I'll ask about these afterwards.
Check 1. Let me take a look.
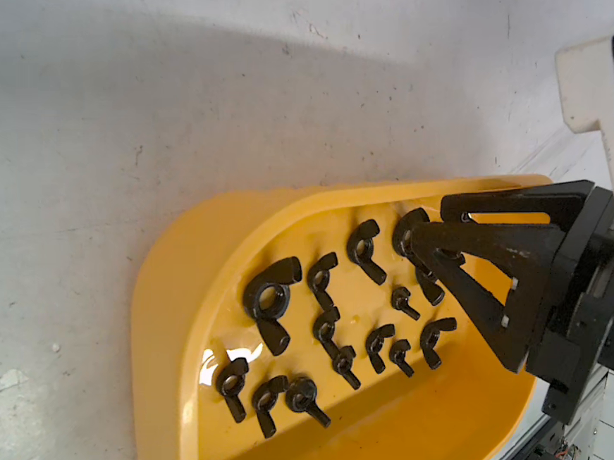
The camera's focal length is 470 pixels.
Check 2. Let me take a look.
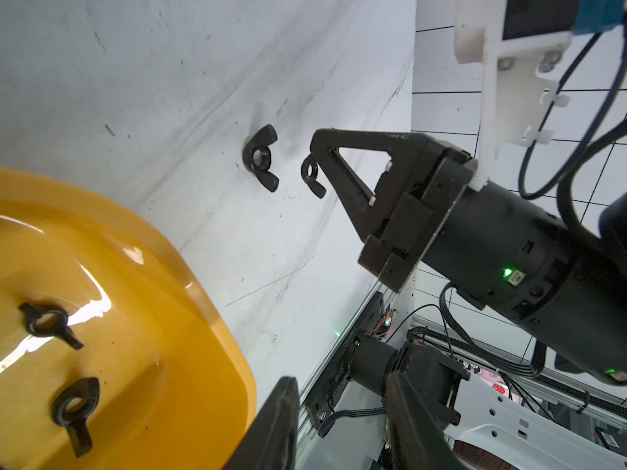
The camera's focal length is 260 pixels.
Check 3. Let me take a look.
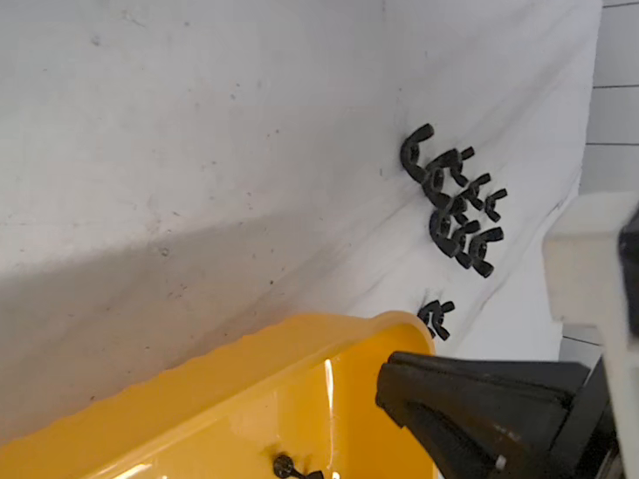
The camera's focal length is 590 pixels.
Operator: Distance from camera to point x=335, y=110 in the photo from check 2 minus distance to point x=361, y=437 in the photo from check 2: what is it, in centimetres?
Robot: The depth offset of point x=335, y=110 in the photo from check 2 relative to point x=361, y=437 in the photo from check 2 is 17.9 centimeters.
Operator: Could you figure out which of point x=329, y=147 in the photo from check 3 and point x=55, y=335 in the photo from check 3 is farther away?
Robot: As for point x=329, y=147 in the photo from check 3 and point x=55, y=335 in the photo from check 3, the farther away is point x=329, y=147 in the photo from check 3.
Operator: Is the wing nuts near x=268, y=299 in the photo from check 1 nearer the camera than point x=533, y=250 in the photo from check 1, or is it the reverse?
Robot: Comparing the wing nuts near x=268, y=299 in the photo from check 1 with point x=533, y=250 in the photo from check 1, the nearer to the camera is point x=533, y=250 in the photo from check 1.
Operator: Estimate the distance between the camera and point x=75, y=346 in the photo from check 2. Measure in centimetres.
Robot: The picture puts point x=75, y=346 in the photo from check 2 at a depth of 10.9 centimeters.
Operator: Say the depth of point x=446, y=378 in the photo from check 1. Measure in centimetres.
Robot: From the lens, point x=446, y=378 in the photo from check 1 is about 30.9 centimeters away.
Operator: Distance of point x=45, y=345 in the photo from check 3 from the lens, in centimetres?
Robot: Point x=45, y=345 in the photo from check 3 is at a depth of 21.2 centimeters.
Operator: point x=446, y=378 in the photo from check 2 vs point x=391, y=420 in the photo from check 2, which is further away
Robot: In terms of distance to the camera, between point x=446, y=378 in the photo from check 2 and point x=391, y=420 in the photo from check 2 the larger belongs to point x=446, y=378 in the photo from check 2.
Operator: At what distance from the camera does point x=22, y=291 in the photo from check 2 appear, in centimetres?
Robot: Point x=22, y=291 in the photo from check 2 is at a depth of 10.2 centimeters.
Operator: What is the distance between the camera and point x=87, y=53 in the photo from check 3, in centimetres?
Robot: Point x=87, y=53 in the photo from check 3 lies at roughly 21.5 centimeters from the camera.
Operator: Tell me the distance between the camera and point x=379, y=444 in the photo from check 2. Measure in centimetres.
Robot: Relative to the camera, point x=379, y=444 in the photo from check 2 sits at a depth of 6.0 centimeters.
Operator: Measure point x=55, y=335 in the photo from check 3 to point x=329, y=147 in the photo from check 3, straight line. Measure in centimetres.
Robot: The straight-line distance between point x=55, y=335 in the photo from check 3 and point x=329, y=147 in the photo from check 3 is 17.5 centimeters.
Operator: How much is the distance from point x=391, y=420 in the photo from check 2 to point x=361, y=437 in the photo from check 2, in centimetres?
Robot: distance from point x=391, y=420 in the photo from check 2 to point x=361, y=437 in the photo from check 2 is roughly 1.0 centimeters
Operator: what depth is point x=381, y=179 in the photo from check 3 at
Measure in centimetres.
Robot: Point x=381, y=179 in the photo from check 3 sits 37.5 centimeters from the camera.
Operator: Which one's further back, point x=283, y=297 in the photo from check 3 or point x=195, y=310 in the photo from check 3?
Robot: Of point x=283, y=297 in the photo from check 3 and point x=195, y=310 in the photo from check 3, the one farther from the camera is point x=283, y=297 in the photo from check 3.
